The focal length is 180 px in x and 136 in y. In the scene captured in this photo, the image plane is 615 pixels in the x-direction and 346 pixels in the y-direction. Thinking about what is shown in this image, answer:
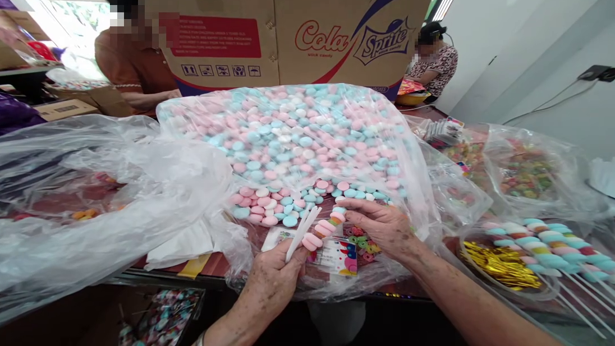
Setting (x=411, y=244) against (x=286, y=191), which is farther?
(x=286, y=191)

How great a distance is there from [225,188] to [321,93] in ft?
1.152

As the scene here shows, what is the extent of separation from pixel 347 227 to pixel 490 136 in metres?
0.509

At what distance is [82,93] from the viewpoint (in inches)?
43.34

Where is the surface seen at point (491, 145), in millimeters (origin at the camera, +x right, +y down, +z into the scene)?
(479, -96, 462)

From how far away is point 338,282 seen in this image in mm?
274

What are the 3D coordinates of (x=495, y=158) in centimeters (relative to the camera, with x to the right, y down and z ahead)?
(47.9, -5.0, 45.6)

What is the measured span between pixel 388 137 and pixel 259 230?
36.7cm

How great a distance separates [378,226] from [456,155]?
0.466 meters

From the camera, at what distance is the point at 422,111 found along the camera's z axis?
1003mm

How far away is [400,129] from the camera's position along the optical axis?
1.281 ft

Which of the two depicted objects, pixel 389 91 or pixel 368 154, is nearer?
pixel 368 154

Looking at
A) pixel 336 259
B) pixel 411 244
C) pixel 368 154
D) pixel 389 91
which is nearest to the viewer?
pixel 411 244

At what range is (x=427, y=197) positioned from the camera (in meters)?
0.313

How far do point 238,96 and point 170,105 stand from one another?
0.406ft

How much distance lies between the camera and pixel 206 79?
441 millimetres

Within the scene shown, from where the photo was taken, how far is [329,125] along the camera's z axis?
0.375m

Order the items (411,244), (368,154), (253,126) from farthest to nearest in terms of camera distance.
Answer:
(368,154) → (253,126) → (411,244)

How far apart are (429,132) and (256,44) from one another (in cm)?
56.5

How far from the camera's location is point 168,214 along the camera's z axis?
21.7 cm

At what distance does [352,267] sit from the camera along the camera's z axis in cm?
28.6

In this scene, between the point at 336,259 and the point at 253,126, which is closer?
the point at 336,259

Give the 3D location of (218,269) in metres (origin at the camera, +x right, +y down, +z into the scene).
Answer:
(-0.139, 0.199, 0.283)
